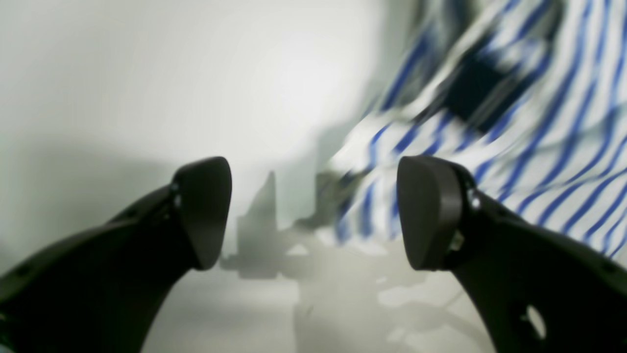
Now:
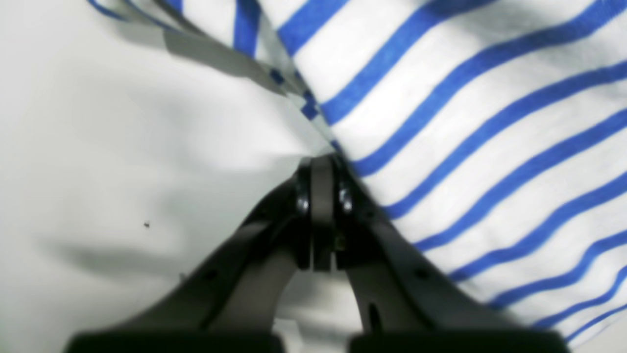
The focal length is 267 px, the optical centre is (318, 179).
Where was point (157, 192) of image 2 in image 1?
[321, 280]
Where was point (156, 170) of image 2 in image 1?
[319, 267]
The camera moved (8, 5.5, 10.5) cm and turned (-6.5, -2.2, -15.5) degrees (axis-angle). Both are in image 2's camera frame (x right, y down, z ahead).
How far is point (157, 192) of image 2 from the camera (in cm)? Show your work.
Same point in image 1: (321, 280)
Lens distortion: small
With the camera's turn undone = (321, 280) rotated by (6.5, 2.2, 15.5) degrees = (309, 246)
Parallax in x = 309 - 157 = 152 px
Pixels from centre = 309 - 318 = -9 px
Depth = (focal length · move right - pixels from centre · move ahead) / parallax = (267 · 8 - (-9) · 10.5) / 152 = (2136 - (-94.5)) / 152 = 2230.5 / 152 = 14.7 cm
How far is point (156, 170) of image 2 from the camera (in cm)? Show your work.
Same point in image 1: (319, 267)
Lens distortion: small
With the camera's turn undone = (319, 267) rotated by (6.5, 2.2, 15.5) degrees = (310, 233)
Parallax in x = 310 - 156 = 154 px
Pixels from centre = 310 - 318 = -8 px
Depth = (focal length · move right - pixels from centre · move ahead) / parallax = (267 · 8 - (-8) · 10.5) / 154 = (2136 - (-84)) / 154 = 2220 / 154 = 14.4 cm
